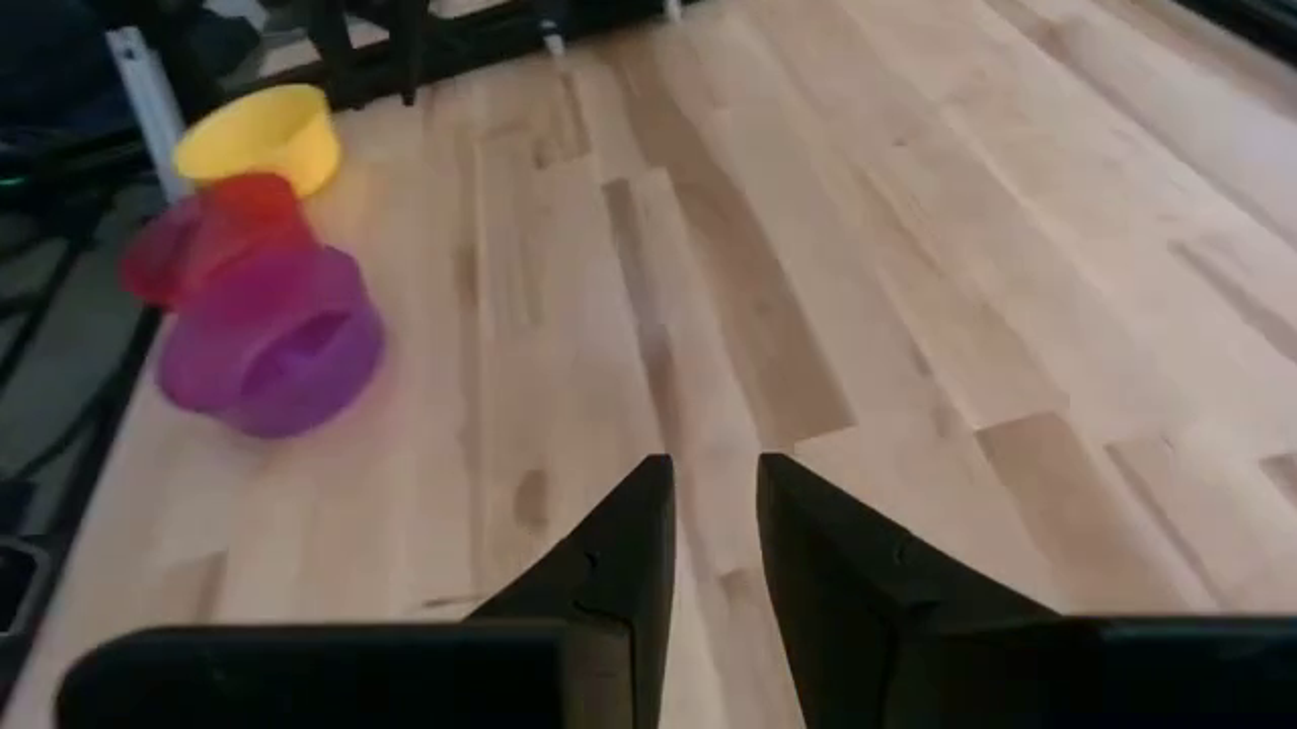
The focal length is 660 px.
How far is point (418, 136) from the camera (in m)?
0.544
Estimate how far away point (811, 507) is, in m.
0.083
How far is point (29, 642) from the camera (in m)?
0.316
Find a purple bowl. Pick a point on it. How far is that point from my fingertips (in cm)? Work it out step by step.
Where the fingertips would meet: pixel (724, 480), depth ≈ 10.9 cm
Purple bowl: pixel (272, 347), depth ≈ 41.1 cm
Ahead = object depth − fingertip depth = 41.1 − 10.9 = 30.2 cm
Right of the fingertips ≈ -25.4 cm
Down from the fingertips ≈ -3.1 cm
Distance = √(ahead² + right² + down²) = √(30.2² + (-25.4)² + (-3.1)²) = 39.6 cm
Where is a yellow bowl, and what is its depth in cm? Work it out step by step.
Position in the image: (268, 132)
Edges: (181, 141), (337, 141)
Span in the image = 337 − 181 = 156 px
Real span ≈ 12.1 cm
Depth = focal length × real span / span in the image = 660 × 12.1 / 156 = 51.2 cm
